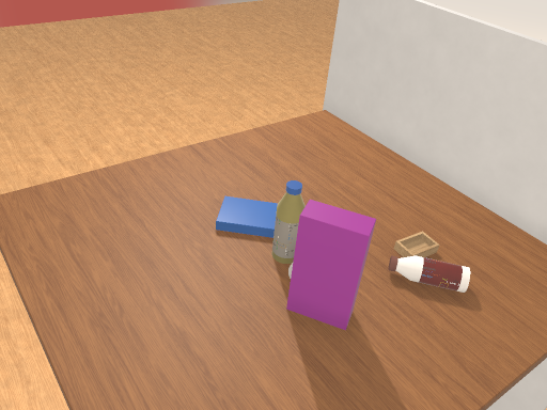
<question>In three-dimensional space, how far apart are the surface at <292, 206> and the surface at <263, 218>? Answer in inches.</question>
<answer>approx. 6.4 inches</answer>
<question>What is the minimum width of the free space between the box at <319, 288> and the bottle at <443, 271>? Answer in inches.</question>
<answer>approx. 5.0 inches</answer>
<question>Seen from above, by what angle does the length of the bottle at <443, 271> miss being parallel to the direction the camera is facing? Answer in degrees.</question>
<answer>approx. 80 deg</answer>
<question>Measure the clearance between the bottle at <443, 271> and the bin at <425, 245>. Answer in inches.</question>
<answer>approx. 0.7 inches</answer>
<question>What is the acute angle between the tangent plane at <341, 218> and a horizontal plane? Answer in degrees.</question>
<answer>approx. 0 deg</answer>
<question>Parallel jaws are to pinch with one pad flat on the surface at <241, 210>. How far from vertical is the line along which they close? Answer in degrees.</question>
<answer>approx. 0 deg</answer>
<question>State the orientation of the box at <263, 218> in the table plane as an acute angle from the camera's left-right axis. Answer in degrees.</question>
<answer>approx. 7 deg</answer>
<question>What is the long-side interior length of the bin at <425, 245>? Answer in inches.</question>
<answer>approx. 2.7 inches</answer>
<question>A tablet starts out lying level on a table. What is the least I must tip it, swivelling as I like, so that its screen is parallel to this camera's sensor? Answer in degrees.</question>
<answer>approx. 54 deg</answer>
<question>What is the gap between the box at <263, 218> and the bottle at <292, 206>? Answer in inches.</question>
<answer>approx. 0.7 inches</answer>
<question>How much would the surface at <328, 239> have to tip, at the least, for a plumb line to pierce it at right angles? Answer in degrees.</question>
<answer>approx. 90 deg</answer>
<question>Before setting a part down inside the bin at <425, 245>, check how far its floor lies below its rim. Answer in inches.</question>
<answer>approx. 0.6 inches</answer>
